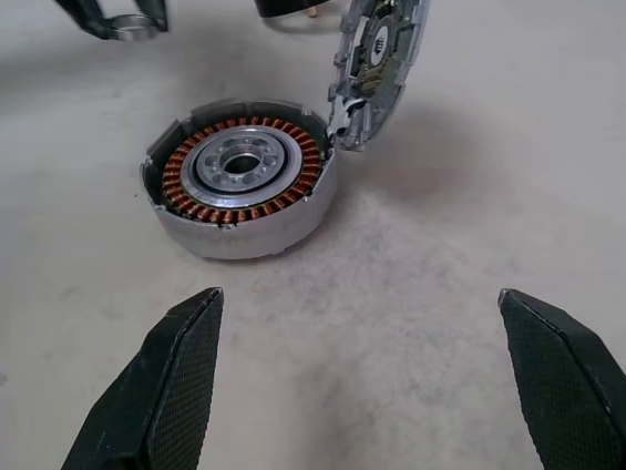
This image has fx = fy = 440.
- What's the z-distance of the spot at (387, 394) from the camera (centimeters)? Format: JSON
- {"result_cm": 15.5}
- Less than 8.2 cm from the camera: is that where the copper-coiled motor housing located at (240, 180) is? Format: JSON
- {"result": false}
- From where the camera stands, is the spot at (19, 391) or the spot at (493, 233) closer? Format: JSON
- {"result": "spot at (19, 391)"}
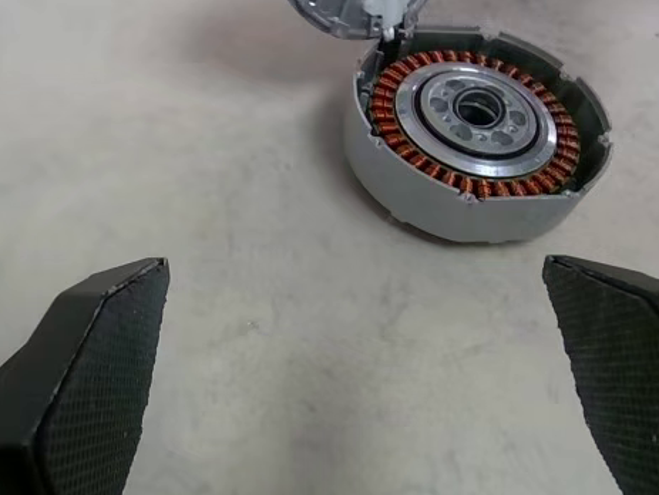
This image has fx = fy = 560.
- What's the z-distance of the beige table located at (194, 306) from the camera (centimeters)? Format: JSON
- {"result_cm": 17.4}
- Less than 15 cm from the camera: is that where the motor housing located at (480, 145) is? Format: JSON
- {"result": false}
